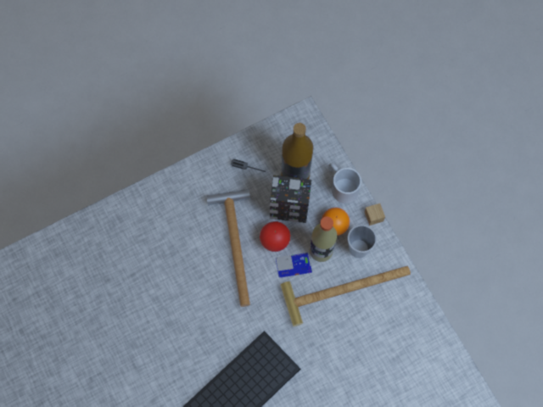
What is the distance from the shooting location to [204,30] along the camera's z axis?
139.24 inches

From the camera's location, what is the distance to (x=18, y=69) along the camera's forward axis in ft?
11.415

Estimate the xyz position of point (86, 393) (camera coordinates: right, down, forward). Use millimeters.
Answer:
(-446, 458, 2361)

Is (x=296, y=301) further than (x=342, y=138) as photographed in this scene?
No

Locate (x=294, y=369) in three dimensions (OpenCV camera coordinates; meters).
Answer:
(0.057, 0.402, 2.368)

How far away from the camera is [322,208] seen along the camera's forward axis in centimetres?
252.0

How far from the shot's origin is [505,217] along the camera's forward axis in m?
3.312

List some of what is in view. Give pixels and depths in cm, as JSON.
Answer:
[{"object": "bottle", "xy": [323, 240], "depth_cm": 232.3}, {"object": "hammer", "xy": [334, 291], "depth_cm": 242.2}]

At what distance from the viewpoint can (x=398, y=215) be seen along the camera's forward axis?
331.1 cm

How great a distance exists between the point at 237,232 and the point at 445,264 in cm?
103.8

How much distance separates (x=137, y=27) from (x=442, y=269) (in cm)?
138.6

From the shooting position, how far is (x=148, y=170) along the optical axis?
3358mm

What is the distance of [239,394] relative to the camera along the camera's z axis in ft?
7.695

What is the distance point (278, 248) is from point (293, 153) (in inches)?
9.87

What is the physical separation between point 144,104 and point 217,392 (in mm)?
1390

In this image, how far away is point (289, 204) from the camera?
7.827 ft

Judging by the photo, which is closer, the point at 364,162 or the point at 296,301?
the point at 296,301
